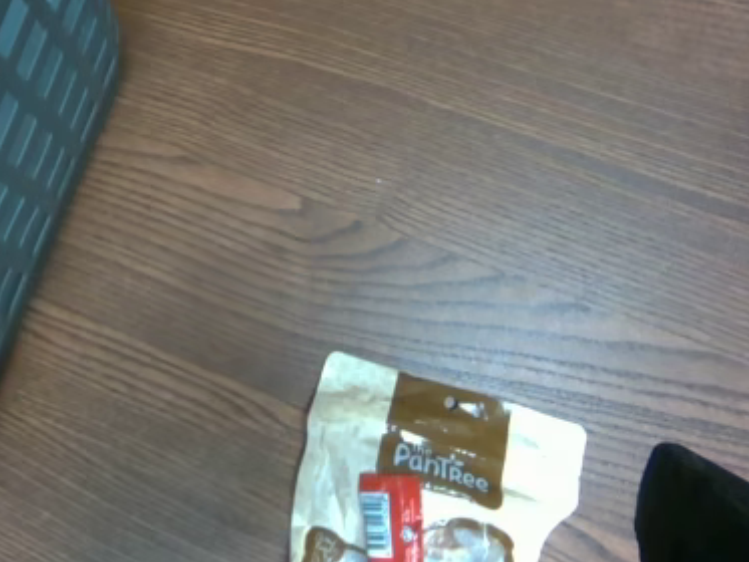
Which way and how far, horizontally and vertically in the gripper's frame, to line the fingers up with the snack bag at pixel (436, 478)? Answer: 0.085 metres right; 0.197 metres down
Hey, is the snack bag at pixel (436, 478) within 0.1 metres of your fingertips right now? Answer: No
